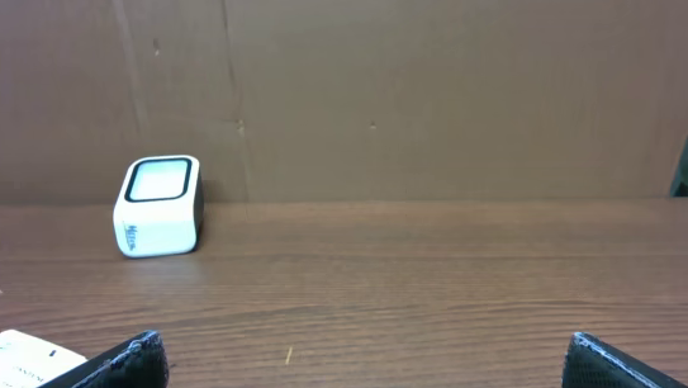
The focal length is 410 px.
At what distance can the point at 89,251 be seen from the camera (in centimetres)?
52.4

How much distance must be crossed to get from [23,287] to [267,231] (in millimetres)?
272

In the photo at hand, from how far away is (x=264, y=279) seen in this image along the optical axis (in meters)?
0.457

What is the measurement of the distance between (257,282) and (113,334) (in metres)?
0.141

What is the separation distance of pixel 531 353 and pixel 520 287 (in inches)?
3.96

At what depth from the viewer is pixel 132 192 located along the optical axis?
511 millimetres

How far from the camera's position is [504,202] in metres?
0.634

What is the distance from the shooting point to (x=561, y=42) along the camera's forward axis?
557 millimetres

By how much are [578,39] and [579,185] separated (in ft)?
0.730

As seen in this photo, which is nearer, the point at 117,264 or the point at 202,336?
the point at 202,336

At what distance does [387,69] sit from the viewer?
57.8 cm

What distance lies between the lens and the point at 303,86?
59.1 cm

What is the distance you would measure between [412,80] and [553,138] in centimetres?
23.4

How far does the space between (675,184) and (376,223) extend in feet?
1.626

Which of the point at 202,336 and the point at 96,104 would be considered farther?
the point at 96,104

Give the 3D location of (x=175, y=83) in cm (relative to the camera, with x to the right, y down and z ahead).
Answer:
(-23.7, -15.6, 59.3)

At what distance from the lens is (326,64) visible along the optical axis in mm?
578

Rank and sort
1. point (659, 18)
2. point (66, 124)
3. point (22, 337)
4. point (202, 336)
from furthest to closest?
point (66, 124)
point (659, 18)
point (202, 336)
point (22, 337)

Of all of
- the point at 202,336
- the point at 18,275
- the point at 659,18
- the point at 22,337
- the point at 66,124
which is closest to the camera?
the point at 22,337

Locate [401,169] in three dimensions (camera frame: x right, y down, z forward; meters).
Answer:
(0.089, -0.038, 0.634)

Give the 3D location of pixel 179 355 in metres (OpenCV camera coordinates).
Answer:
(-0.141, 0.139, 0.354)

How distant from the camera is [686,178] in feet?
2.088
